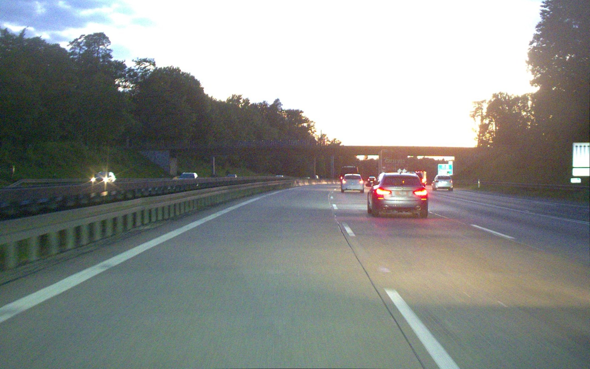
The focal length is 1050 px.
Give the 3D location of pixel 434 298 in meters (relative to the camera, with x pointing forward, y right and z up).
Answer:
(12.43, 1.67, -1.38)

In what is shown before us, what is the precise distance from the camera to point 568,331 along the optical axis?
32.9 feet

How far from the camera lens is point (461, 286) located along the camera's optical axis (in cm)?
1377

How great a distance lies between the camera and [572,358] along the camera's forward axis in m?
8.55

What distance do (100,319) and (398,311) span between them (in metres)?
3.13

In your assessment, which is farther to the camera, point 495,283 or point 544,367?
point 495,283

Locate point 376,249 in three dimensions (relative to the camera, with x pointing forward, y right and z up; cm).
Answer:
(1970, 157, -128)

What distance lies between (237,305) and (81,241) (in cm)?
917

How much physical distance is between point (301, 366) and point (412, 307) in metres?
3.70

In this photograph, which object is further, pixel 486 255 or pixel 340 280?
pixel 486 255

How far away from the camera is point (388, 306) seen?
37.9 ft

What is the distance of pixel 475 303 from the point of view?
1204 centimetres

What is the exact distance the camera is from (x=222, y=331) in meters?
9.74

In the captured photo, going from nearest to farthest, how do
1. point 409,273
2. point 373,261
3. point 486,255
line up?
1. point 409,273
2. point 373,261
3. point 486,255

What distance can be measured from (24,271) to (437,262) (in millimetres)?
6558

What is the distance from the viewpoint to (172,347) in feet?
29.0

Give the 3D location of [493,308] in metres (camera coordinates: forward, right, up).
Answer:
(11.66, 2.22, -1.40)

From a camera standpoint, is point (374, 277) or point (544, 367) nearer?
point (544, 367)

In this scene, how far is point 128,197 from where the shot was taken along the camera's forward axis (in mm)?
25392

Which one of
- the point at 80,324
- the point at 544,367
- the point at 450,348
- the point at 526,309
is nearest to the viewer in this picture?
the point at 544,367

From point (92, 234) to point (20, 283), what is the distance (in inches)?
315

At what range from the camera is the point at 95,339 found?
30.0 feet

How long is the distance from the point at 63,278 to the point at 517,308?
6.04 metres
